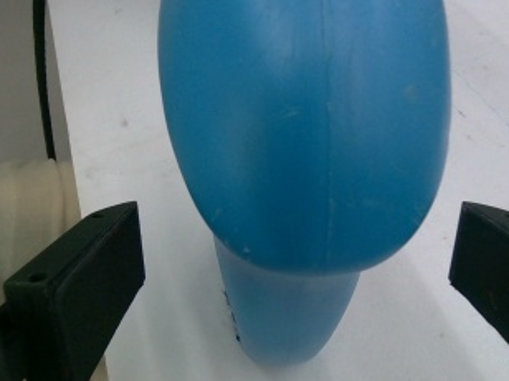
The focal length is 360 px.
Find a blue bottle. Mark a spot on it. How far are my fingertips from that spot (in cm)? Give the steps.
Where the fingertips would meet: pixel (290, 225), depth ≈ 11.2 cm
Blue bottle: pixel (304, 139), depth ≈ 4.9 cm
Ahead = object depth − fingertip depth = 4.9 − 11.2 = -6.3 cm
Right of the fingertips ≈ -0.3 cm
Down from the fingertips ≈ -1.6 cm
Total distance = √(ahead² + right² + down²) = √((-6.3)² + (-0.3)² + (-1.6)²) = 6.5 cm
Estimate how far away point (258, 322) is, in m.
0.111
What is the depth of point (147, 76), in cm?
29.3
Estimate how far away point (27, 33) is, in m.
1.110
